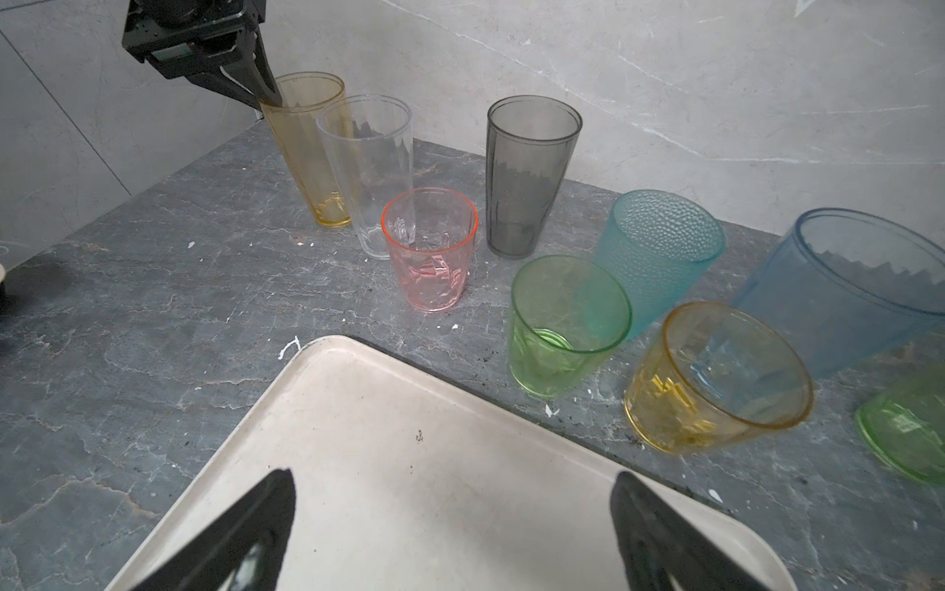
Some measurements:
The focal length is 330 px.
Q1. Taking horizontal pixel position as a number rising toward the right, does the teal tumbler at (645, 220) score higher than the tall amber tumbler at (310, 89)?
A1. yes

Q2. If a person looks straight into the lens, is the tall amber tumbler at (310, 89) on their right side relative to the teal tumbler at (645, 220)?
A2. yes

